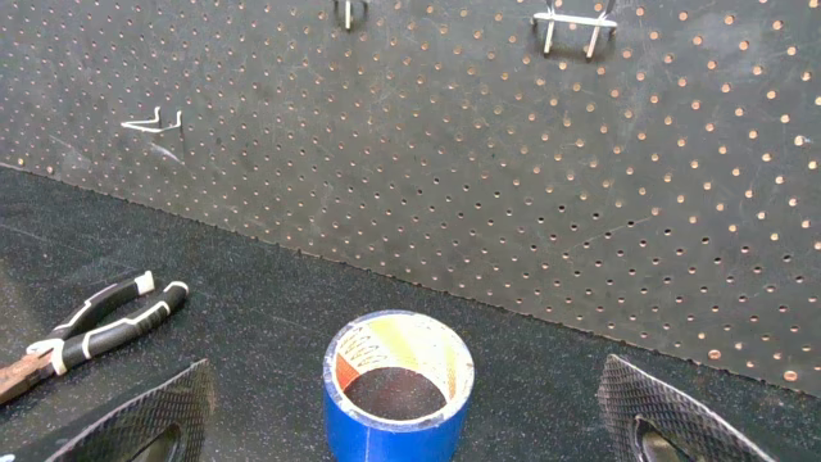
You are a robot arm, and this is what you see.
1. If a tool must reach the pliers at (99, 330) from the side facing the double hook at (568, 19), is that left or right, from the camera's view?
Right.
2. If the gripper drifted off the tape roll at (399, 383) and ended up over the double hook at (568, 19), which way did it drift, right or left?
Right.
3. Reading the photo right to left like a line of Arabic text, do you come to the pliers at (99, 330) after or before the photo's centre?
After.
